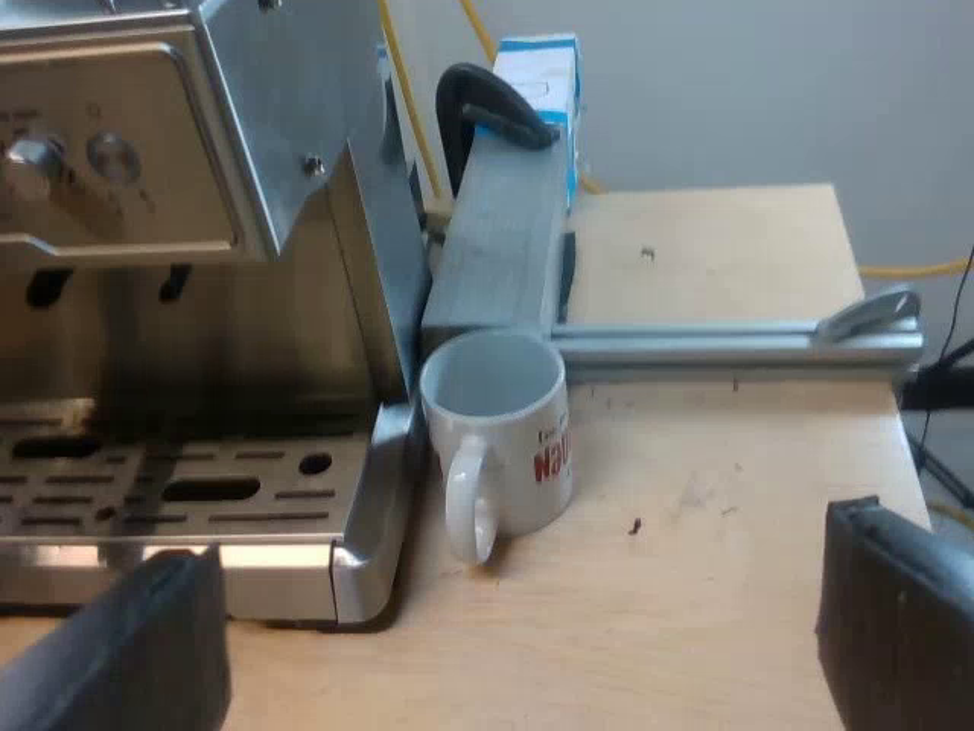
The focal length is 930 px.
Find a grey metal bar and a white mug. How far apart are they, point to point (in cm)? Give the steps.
Grey metal bar: at (502, 244), depth: about 65.8 cm
White mug: at (496, 434), depth: about 48.9 cm
Difference in the image plane: about 12.6 cm
Depth difference = 65.8 - 48.9 = 16.9 cm
Distance = sqrt(difference in the image plane^2 + depth difference^2) = sqrt(12.6^2 + 16.9^2) = 21.1 cm
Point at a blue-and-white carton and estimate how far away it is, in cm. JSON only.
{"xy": [534, 75], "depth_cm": 88.5}
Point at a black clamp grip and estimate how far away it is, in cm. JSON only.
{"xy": [487, 108], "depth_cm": 79.2}
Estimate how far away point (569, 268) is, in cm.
75.6
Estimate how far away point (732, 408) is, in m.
0.608
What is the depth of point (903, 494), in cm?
53.9
